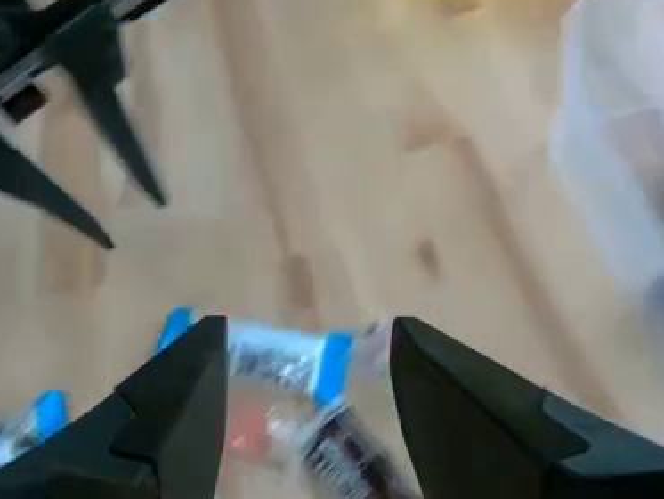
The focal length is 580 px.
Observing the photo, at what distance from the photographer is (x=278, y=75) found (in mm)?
377

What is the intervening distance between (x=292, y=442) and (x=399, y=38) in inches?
10.26

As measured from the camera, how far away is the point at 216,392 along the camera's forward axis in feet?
0.279

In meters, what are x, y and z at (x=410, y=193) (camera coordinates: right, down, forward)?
(0.042, -0.030, 0.322)

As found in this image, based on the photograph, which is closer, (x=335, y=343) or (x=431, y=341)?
(x=431, y=341)

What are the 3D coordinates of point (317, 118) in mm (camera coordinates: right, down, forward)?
(-9, -80, 355)

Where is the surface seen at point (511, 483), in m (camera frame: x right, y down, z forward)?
(0.021, 0.027, 0.070)

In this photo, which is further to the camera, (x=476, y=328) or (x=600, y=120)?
(x=600, y=120)

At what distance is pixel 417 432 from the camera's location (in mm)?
96

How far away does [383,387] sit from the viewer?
0.270 m

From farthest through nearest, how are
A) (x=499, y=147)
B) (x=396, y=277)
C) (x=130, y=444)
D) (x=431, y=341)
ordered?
(x=499, y=147) > (x=396, y=277) > (x=431, y=341) > (x=130, y=444)

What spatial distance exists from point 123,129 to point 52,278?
133 millimetres

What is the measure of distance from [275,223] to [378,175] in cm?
6.4

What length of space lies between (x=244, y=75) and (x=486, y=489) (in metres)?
0.346

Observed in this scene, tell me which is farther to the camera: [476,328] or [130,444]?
[476,328]

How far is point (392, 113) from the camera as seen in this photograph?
351 millimetres

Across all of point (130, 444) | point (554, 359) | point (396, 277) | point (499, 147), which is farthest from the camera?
point (499, 147)

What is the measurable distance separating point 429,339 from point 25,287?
28.9 centimetres

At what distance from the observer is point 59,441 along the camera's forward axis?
6.0 cm

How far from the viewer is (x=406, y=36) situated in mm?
381

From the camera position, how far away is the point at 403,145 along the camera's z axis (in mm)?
338

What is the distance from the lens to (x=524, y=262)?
0.296 m

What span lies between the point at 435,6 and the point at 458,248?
0.602 feet
